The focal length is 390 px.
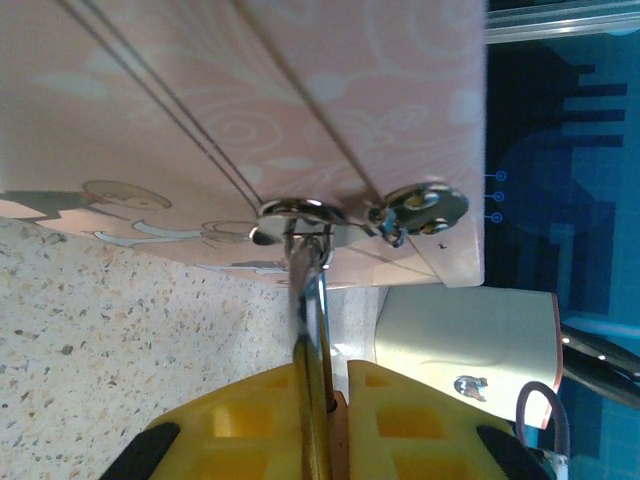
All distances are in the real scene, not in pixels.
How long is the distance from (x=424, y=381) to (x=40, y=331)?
45.4 centimetres

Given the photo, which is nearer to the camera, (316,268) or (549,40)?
(316,268)

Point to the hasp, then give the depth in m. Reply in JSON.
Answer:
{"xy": [295, 213], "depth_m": 0.069}

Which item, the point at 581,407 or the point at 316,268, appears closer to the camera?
the point at 316,268

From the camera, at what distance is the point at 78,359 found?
5.06 inches

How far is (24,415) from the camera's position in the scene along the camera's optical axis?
11.5cm

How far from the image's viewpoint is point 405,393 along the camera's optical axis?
0.241 feet

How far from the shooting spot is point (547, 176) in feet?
2.100

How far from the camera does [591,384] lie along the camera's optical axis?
1.554 ft

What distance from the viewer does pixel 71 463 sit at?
0.426 feet

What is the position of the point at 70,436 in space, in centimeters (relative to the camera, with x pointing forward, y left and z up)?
(12.9, 8.3, -6.6)

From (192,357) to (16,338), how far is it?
80mm

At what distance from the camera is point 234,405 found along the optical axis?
71 millimetres

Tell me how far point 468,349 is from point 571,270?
0.942ft

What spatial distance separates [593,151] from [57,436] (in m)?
0.750

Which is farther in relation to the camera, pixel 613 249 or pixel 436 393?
pixel 613 249

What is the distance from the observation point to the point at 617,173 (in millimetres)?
601

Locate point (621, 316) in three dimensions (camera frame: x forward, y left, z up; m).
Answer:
(0.569, -0.446, -0.114)
